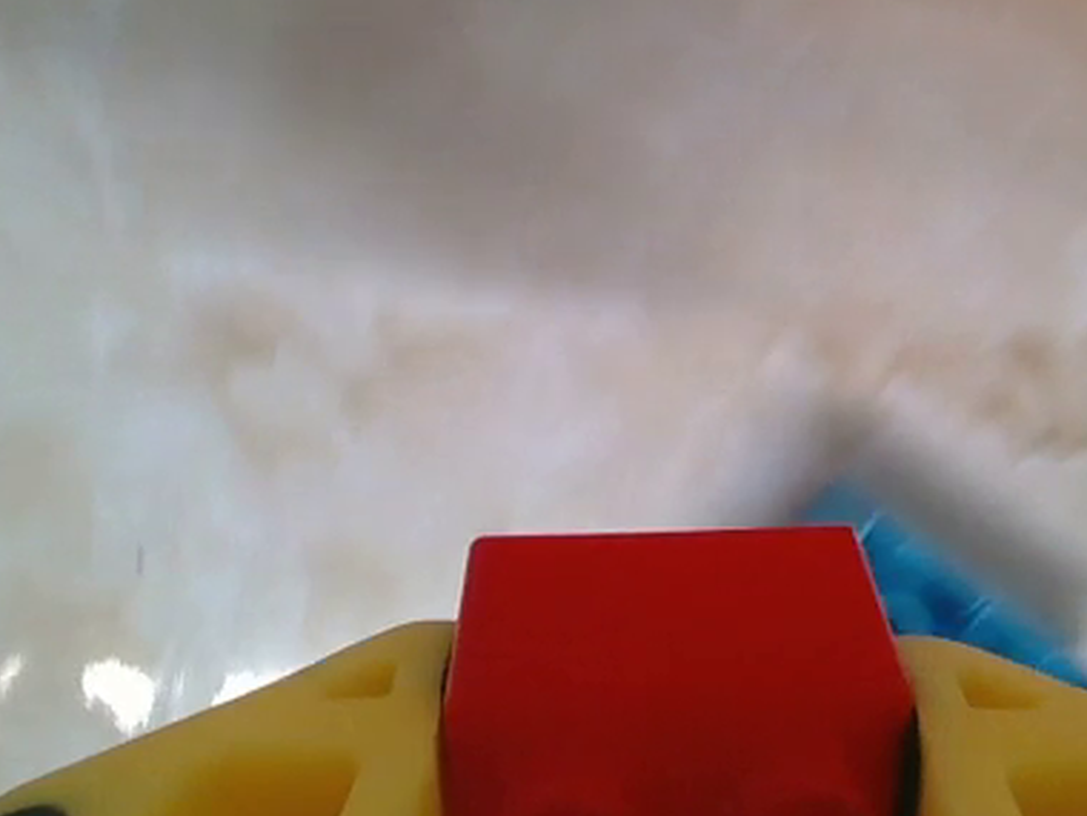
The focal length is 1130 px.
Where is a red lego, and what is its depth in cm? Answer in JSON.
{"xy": [670, 634], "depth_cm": 7.9}
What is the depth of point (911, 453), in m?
0.20
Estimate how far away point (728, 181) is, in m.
0.18
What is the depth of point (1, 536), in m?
0.17
